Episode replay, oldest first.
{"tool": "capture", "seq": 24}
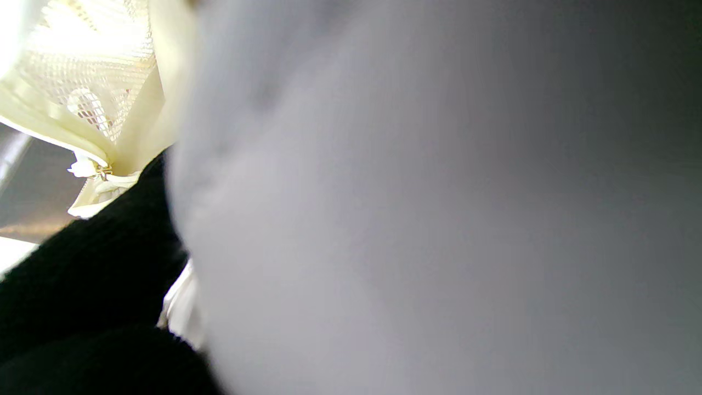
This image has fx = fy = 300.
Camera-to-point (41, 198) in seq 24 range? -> about 44.2 cm
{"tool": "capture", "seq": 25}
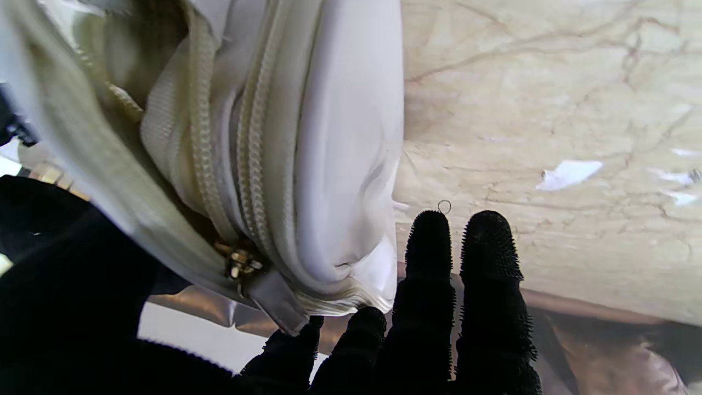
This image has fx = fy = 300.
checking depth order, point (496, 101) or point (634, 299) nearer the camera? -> point (496, 101)
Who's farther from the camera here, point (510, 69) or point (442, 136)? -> point (442, 136)
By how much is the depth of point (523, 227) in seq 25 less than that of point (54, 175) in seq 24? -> 11.9 cm
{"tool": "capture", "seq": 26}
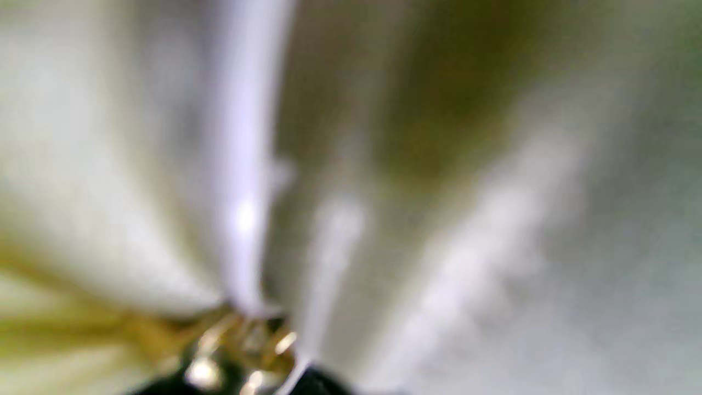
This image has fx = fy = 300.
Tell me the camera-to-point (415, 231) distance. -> about 6.3 cm
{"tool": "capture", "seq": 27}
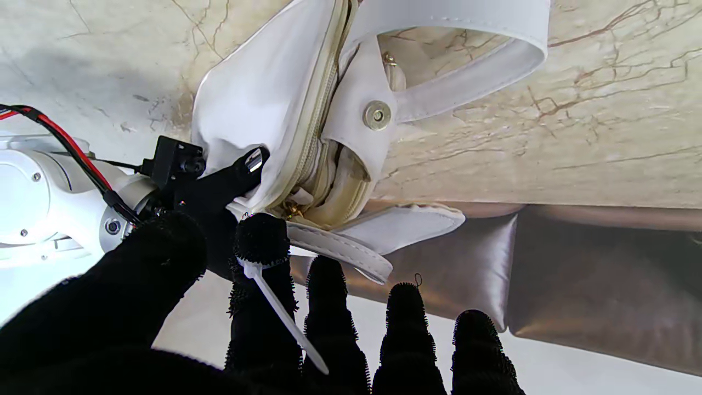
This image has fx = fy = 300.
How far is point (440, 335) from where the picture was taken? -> about 50.7 cm
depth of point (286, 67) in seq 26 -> about 5.4 cm
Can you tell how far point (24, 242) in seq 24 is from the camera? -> about 42.4 cm
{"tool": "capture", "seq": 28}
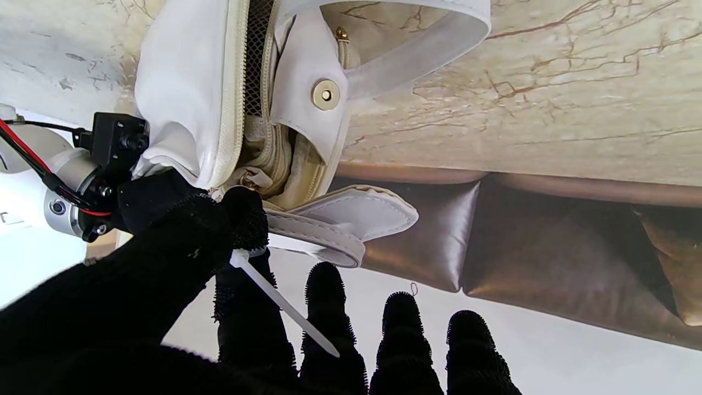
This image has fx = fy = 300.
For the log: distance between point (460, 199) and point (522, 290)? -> about 17.9 cm
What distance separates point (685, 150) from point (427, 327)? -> about 40.0 cm
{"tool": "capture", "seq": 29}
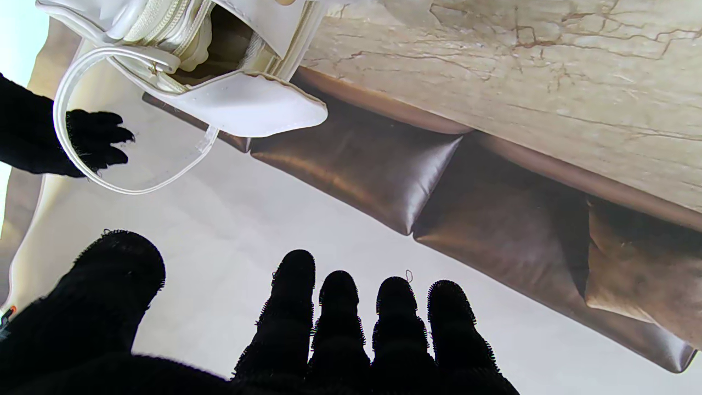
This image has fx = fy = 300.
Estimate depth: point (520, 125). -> about 41.5 cm
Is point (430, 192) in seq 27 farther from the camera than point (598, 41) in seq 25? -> yes
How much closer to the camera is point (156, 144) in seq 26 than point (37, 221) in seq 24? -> 37.8 cm
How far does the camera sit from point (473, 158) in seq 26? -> about 5.7 cm
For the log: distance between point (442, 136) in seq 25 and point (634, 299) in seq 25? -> about 51.2 cm
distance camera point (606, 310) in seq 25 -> about 56.8 cm
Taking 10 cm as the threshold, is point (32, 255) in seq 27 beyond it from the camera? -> yes
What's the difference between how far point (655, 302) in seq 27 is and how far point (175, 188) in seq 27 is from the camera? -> about 14.0 cm
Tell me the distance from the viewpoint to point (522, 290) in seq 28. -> about 47.2 cm
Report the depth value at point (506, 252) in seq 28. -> about 49.6 cm
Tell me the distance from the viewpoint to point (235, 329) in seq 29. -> about 61.3 cm
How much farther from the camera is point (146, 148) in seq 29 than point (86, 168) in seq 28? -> 52.1 cm
